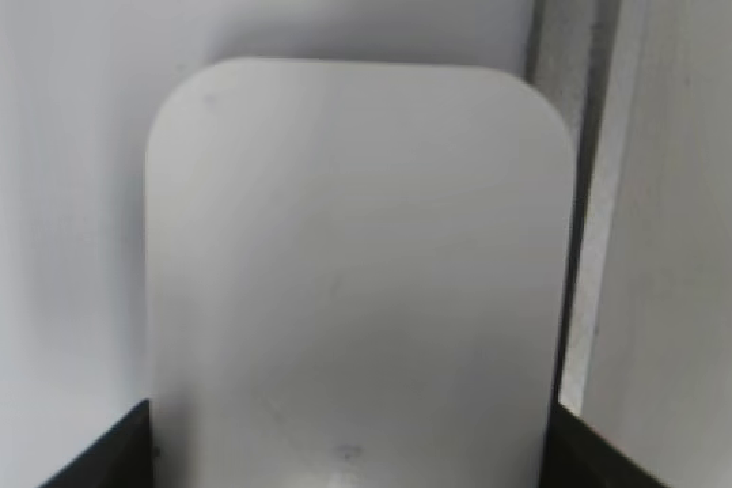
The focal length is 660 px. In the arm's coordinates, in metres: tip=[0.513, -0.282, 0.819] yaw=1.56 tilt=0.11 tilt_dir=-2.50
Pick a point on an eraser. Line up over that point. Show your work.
Eraser: at (352, 340)
Going straight down, the gripper lands at: (341, 441)
Offset right in the image: about 0.002 m
Offset up in the image: about 0.027 m
Image right, in the arm's axes = (cos(yaw), sin(yaw)) = (cos(1.56), sin(1.56)) = (0.011, 1.000)
Image up, in the arm's axes = (-sin(yaw), cos(yaw)) = (-1.000, 0.011)
Move = offset right * image right + offset up * image up = 0.002 * (0.011, 1.000) + 0.027 * (-1.000, 0.011) = (-0.027, 0.002) m
Goal = tip + move = (0.513, -0.282) + (-0.027, 0.002) = (0.486, -0.280) m
Length of the move = sqrt((-0.027)^2 + 0.002^2) = 0.027 m
Lined up already (within 0.02 m)? 0.027 >= 0.02, so no
